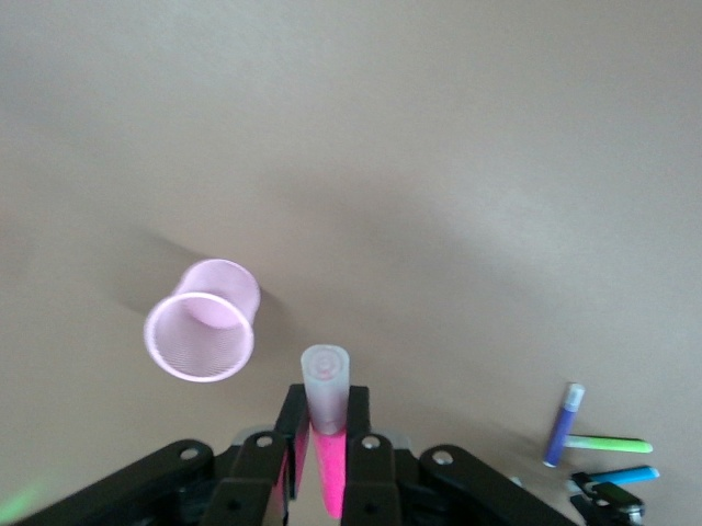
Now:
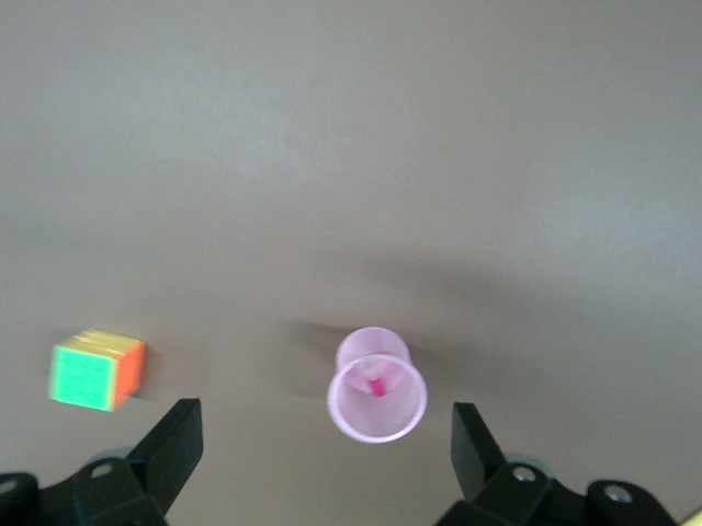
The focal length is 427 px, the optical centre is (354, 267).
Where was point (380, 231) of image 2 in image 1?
[261, 165]
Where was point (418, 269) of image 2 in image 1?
[292, 218]
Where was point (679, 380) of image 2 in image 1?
[498, 387]
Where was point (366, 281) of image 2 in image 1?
[233, 214]
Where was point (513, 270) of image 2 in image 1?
[388, 248]
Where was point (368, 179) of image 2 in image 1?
[263, 102]
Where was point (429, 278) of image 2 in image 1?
[300, 231]
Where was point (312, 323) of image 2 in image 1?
[161, 241]
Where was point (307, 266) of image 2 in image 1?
[170, 178]
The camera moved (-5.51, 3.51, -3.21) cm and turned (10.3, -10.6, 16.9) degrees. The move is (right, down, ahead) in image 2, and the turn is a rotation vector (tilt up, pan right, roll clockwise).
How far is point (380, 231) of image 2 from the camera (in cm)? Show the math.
Match in image 1: (261, 165)
Lens distortion: small
With the camera's turn undone = (261, 165) rotated by (-10.3, 10.6, -16.9) degrees = (328, 263)
Parallax in x = 328 - 380 = -52 px
Pixels from centre = 328 - 354 = -26 px
Depth = (focal length * move right - pixels from centre * move ahead) / parallax = (427 * (-5.51) - (-26) * (-3.21)) / (-52) = (-2352.77 - 83.46) / (-52) = -2436.23 / (-52) = 46.9 cm
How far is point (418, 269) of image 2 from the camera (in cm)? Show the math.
Match in image 1: (292, 218)
Lens distortion: small
With the camera's turn undone = (292, 218) rotated by (-10.3, 10.6, -16.9) degrees = (370, 303)
Parallax in x = 370 - 418 = -48 px
Pixels from centre = 370 - 354 = 16 px
Depth = (focal length * move right - pixels from centre * move ahead) / parallax = (427 * (-5.51) - 16 * (-3.21)) / (-48) = (-2352.77 - (-51.36)) / (-48) = -2301.41 / (-48) = 47.9 cm
